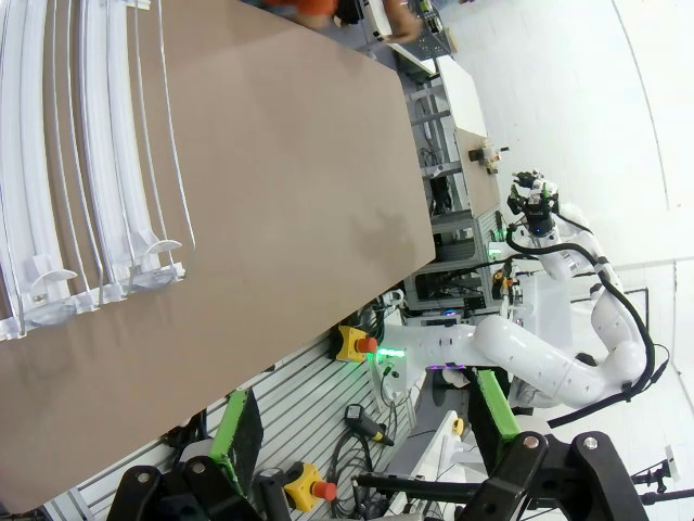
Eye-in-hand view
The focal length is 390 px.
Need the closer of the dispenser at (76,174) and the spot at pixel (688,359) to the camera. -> dispenser at (76,174)
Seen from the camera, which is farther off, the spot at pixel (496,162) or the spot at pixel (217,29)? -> spot at pixel (496,162)
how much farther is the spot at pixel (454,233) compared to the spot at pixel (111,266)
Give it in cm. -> 292
